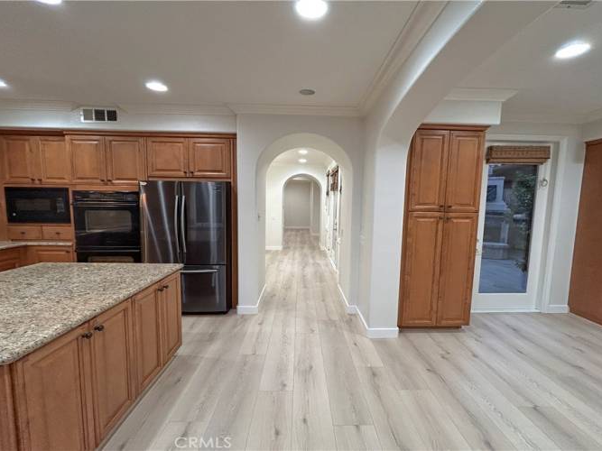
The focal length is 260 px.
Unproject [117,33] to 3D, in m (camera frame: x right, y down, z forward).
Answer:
(-1.26, -1.33, 1.90)

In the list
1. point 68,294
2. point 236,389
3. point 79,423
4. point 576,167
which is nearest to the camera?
point 79,423

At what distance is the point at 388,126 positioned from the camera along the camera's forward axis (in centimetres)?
246

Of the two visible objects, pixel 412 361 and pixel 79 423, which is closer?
pixel 79 423

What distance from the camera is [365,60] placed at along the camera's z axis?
2.11 m

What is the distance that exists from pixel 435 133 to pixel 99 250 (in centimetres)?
426

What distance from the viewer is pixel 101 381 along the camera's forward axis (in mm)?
1557

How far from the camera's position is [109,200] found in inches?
136

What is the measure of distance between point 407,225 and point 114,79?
3340 millimetres

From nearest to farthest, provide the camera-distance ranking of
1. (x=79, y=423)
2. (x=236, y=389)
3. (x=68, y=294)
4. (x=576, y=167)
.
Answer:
(x=79, y=423) → (x=68, y=294) → (x=236, y=389) → (x=576, y=167)

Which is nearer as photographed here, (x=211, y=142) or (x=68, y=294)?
(x=68, y=294)

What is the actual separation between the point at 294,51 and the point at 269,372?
264 centimetres

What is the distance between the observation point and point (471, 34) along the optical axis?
129 centimetres

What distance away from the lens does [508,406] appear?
187cm

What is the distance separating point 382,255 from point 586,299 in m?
2.98

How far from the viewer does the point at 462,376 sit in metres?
2.21

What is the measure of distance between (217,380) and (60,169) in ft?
11.2

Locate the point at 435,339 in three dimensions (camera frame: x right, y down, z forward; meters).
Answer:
(1.51, 1.27, 2.84)

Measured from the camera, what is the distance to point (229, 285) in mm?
3573

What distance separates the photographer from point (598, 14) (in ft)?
4.89

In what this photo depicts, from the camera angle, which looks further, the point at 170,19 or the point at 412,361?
the point at 412,361

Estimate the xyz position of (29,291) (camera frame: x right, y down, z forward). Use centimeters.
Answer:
(-163, 40, 170)

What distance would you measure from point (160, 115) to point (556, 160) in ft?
17.3
